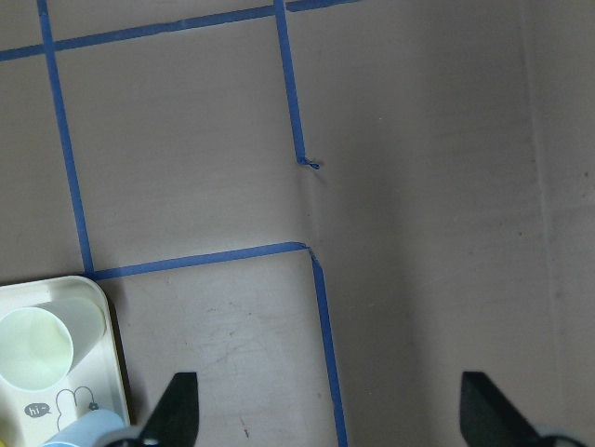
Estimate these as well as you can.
How far off is the surface at (519, 227) from whoever took this picture?
1. 89.5cm
2. 44.7cm
-> 2. 44.7cm
What depth does the camera see the surface at (391, 313) at?
1. 32.4cm
2. 45.5cm
3. 63.9cm
4. 23.1cm
-> 2. 45.5cm
How far from the camera would you say the surface at (429, 151) is?
1. 44.3cm
2. 27.1cm
-> 1. 44.3cm
Distance of the surface at (491, 416) from the lens?
1. 7.1cm
2. 4.1cm
3. 2.4cm
4. 12.3cm
-> 4. 12.3cm
Let me know the depth of the surface at (211, 355).
1. 95.3cm
2. 46.2cm
-> 2. 46.2cm
Report the depth value at the surface at (222, 99).
1. 44.3cm
2. 78.0cm
-> 1. 44.3cm
Check whether the distance from the camera to the surface at (406, 240) exceeds 61cm.
1. No
2. Yes
-> 1. No
